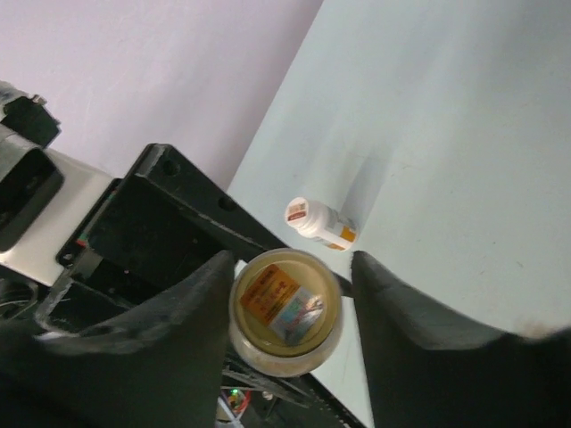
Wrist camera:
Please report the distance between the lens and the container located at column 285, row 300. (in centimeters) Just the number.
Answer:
12.8
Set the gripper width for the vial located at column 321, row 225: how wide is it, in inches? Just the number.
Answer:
1.8
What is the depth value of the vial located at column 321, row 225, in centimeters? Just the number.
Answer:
48.4
